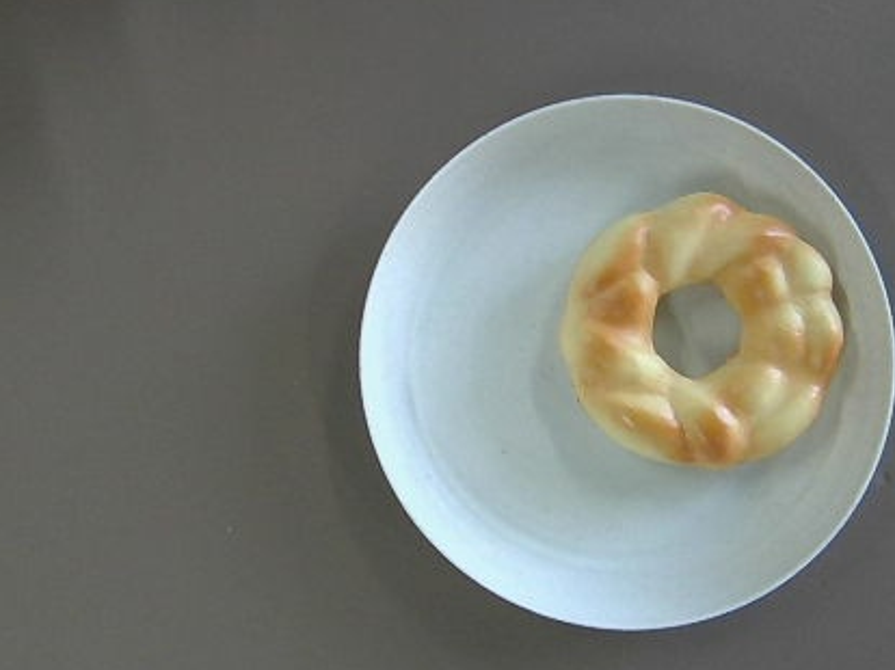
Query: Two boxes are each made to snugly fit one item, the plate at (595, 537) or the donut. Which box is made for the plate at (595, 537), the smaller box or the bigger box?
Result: the bigger box
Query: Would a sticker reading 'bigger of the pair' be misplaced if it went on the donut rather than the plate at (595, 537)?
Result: yes
